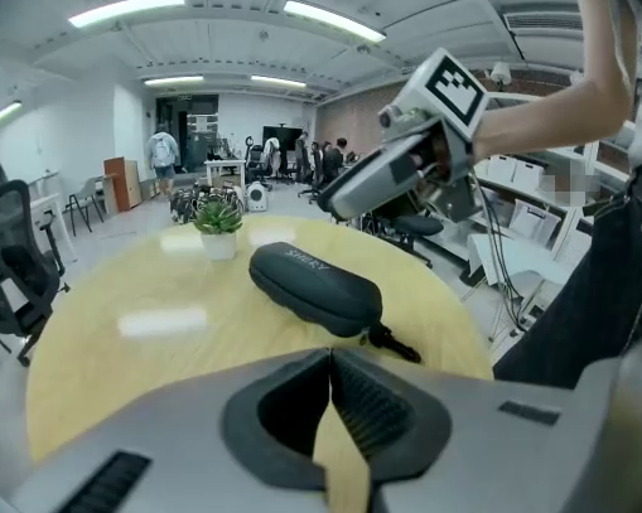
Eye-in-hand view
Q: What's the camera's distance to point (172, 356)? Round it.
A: 5 inches.
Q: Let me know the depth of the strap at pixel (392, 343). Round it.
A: 7 inches.
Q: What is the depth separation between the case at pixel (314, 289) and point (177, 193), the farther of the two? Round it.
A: 78 inches.
